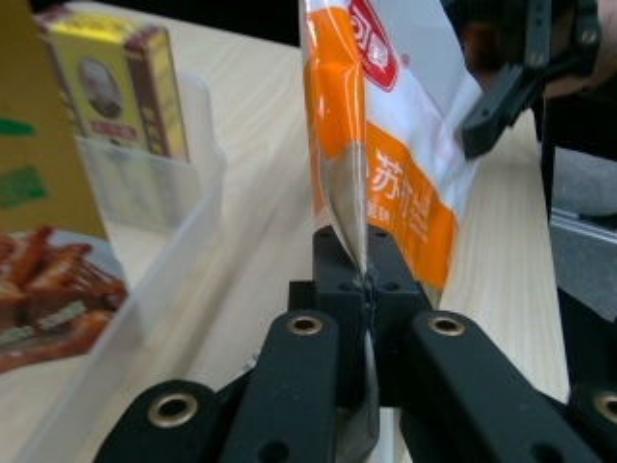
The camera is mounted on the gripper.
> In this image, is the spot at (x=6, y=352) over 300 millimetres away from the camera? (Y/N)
N.
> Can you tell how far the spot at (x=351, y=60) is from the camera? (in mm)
It's about 92 millimetres away.
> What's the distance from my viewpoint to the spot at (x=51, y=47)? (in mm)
197 millimetres or so.
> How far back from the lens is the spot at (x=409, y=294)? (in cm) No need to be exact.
Somewhere near 8 centimetres.
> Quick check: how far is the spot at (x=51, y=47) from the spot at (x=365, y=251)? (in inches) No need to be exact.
My estimate is 8 inches.
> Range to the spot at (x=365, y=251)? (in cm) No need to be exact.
I'd say 9 centimetres.
